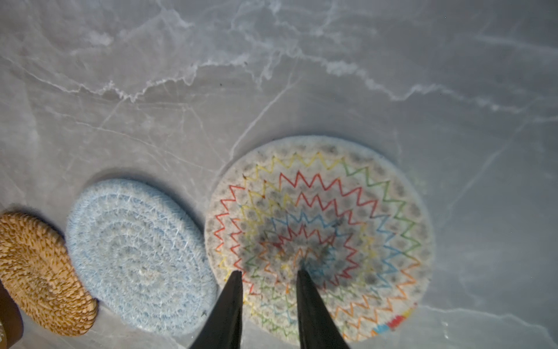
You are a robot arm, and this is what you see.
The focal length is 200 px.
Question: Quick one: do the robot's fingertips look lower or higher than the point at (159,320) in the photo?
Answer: higher

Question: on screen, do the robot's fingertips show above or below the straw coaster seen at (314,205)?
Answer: below

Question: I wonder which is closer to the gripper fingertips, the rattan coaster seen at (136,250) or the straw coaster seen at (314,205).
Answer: the straw coaster

